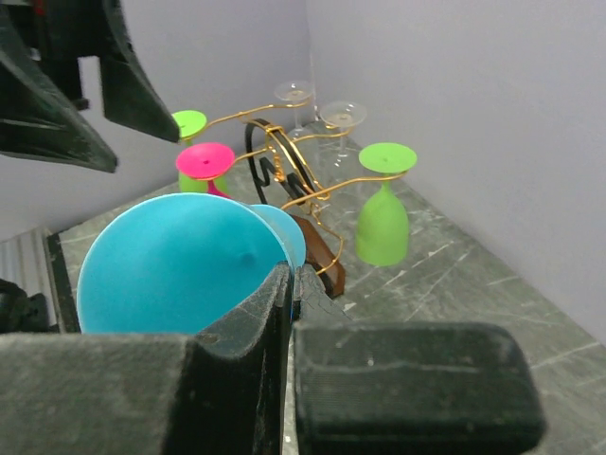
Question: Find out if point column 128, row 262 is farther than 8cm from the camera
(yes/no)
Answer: Yes.

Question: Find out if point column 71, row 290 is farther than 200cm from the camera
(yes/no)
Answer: No.

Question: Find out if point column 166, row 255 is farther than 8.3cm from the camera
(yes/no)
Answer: Yes.

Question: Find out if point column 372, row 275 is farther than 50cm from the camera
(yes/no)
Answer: Yes.

